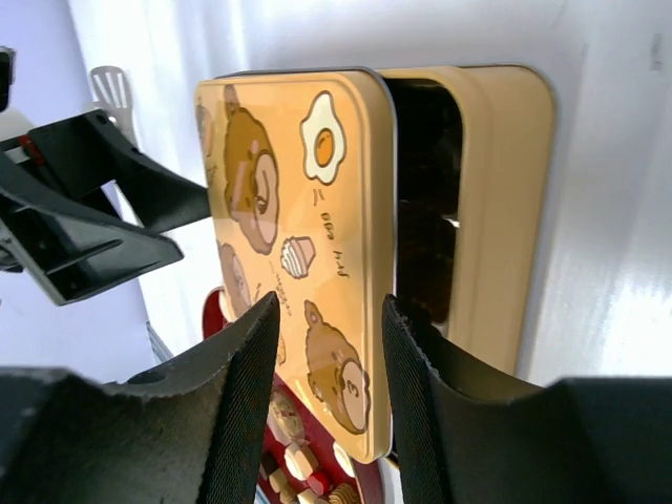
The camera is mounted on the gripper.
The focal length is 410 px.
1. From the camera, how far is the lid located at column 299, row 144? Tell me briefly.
About 165 mm.
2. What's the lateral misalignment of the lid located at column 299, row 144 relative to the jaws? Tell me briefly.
Looks like 13 mm left.
